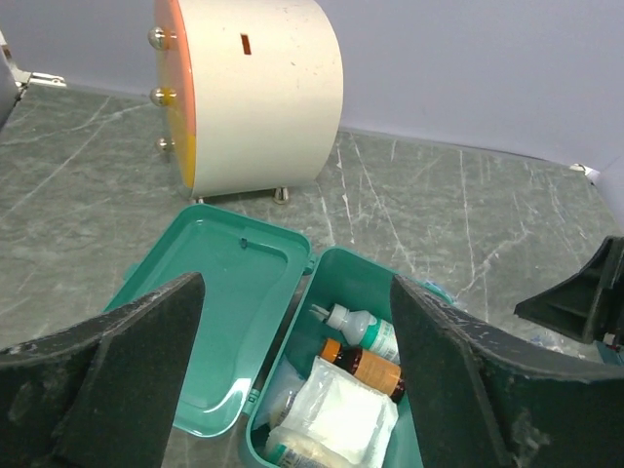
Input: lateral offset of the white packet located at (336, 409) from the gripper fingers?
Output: Right: 1.0 inches
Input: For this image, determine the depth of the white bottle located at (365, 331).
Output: 17.6 inches
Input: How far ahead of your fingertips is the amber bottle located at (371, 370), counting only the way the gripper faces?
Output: 3.1 inches
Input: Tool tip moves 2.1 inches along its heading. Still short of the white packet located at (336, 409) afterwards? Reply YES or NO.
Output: NO
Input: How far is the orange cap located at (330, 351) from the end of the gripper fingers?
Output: 11.9 inches
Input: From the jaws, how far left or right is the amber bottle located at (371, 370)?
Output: Right: 2.6 inches
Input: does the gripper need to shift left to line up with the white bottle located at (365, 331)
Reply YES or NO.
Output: NO
